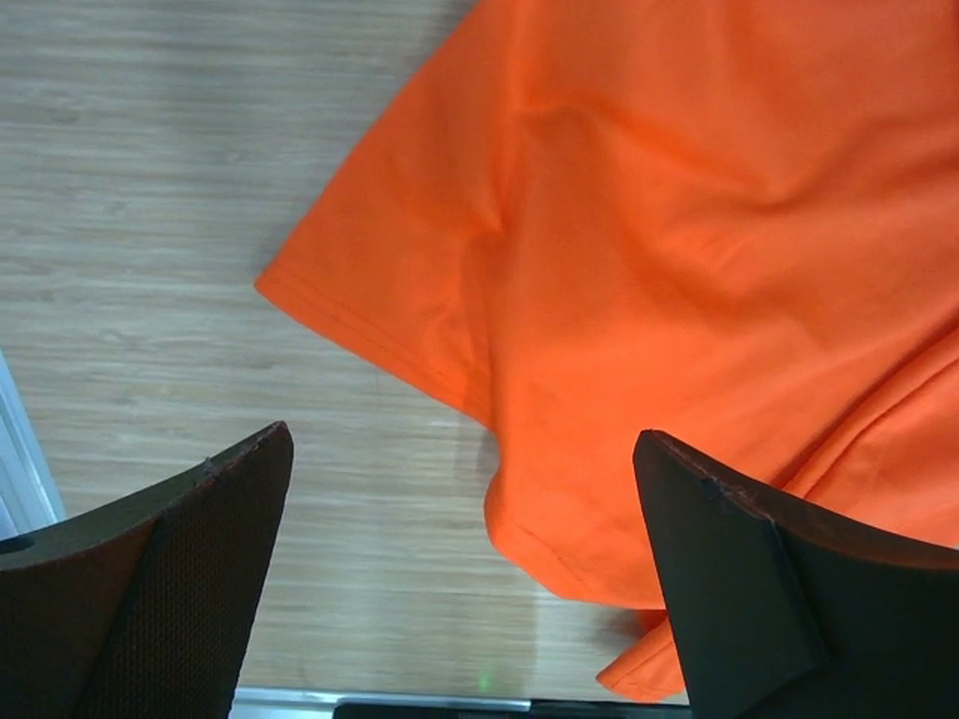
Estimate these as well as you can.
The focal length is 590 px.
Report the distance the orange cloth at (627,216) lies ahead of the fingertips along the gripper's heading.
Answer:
9.7 cm
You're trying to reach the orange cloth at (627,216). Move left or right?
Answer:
Right
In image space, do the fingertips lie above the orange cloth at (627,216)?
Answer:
No
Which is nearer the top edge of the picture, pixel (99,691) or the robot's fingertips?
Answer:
The robot's fingertips
